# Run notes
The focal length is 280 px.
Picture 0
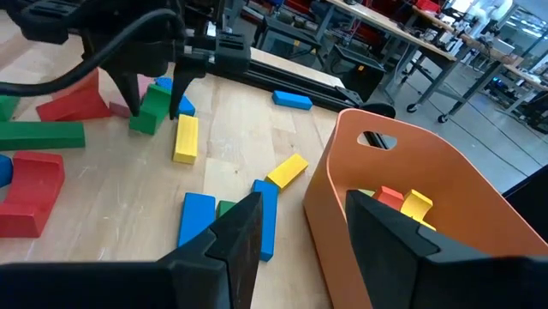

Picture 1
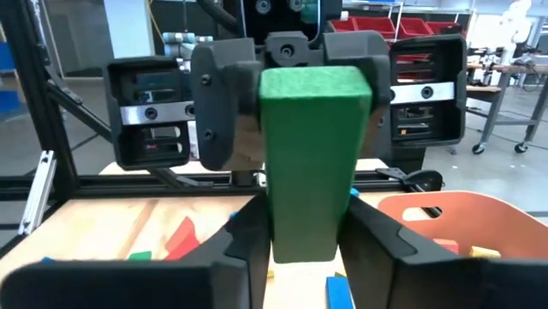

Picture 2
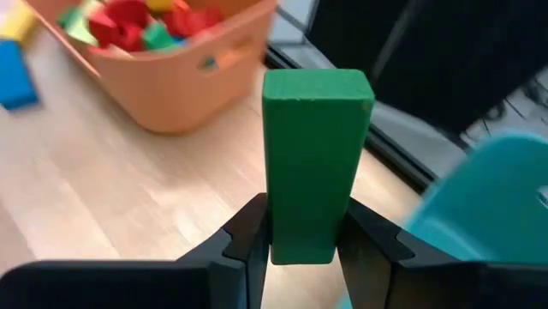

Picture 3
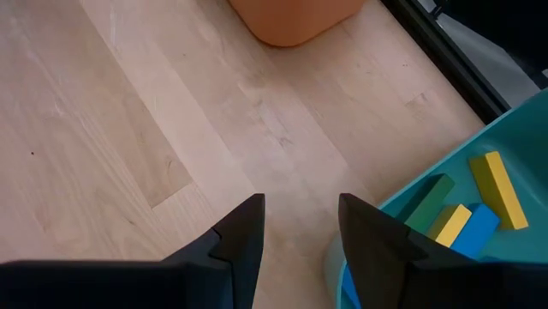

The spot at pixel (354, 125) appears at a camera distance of 299 mm.
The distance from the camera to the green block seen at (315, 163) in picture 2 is 75 mm.
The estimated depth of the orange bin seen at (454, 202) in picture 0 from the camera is 342 mm.
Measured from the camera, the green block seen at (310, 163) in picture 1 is 75 mm away.
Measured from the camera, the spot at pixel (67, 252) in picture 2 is 224 mm away.
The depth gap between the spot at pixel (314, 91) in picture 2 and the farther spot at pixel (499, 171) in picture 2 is 146 mm.
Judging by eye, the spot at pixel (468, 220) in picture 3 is 265 mm from the camera.
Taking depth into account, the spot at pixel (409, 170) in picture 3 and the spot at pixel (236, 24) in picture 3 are 251 mm apart.
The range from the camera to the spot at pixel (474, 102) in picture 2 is 1242 mm.
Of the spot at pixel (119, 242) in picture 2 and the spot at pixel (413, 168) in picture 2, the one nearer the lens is the spot at pixel (119, 242) in picture 2.
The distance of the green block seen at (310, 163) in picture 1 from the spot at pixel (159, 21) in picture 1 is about 5751 mm.
